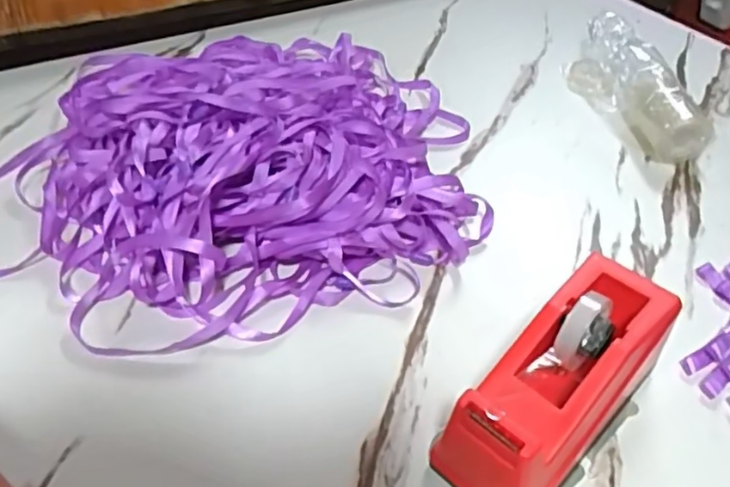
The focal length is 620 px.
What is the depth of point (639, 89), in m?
0.59
